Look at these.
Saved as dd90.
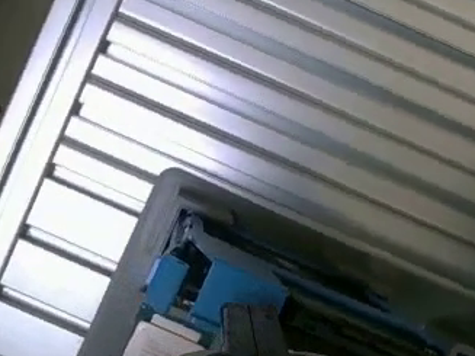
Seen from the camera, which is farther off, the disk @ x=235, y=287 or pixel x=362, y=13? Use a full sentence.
Comparing the disk @ x=235, y=287 with pixel x=362, y=13, the object at greater depth is pixel x=362, y=13.
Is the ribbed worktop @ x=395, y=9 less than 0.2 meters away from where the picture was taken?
No.
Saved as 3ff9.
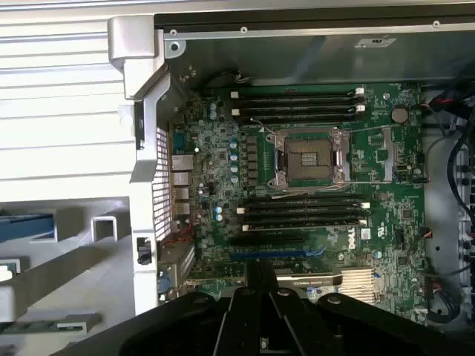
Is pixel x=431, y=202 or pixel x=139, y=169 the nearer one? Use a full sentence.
Between pixel x=431, y=202 and pixel x=139, y=169, the lens is nearest to pixel x=139, y=169.
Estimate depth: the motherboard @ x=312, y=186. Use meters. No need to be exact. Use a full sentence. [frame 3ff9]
Relative to the camera, the motherboard @ x=312, y=186 sits at a depth of 0.36 meters.
